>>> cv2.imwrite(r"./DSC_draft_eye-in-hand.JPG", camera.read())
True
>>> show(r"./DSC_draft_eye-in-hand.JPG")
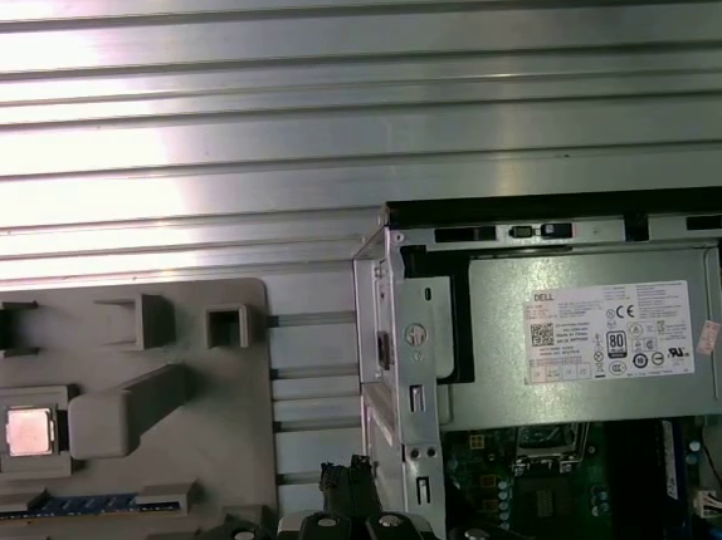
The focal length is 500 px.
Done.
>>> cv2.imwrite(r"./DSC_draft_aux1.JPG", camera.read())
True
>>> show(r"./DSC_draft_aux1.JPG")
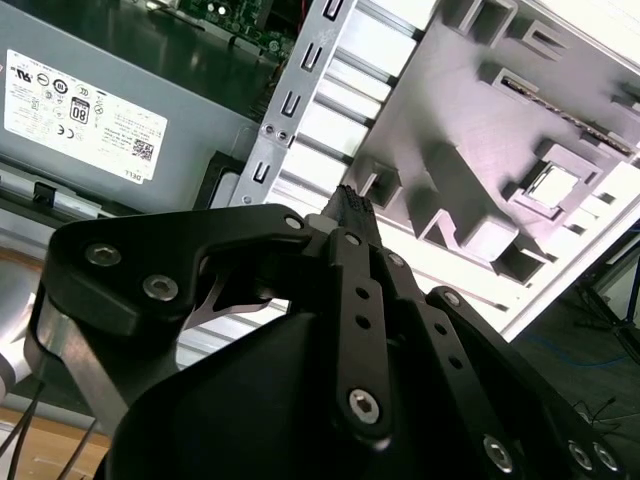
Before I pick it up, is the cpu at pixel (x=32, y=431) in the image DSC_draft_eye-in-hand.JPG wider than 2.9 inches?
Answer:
No
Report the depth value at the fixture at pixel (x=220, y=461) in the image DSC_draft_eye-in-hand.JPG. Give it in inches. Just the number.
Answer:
14.5
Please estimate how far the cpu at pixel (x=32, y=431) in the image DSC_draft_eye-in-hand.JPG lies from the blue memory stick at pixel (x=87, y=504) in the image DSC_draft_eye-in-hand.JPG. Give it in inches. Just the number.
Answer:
2.6
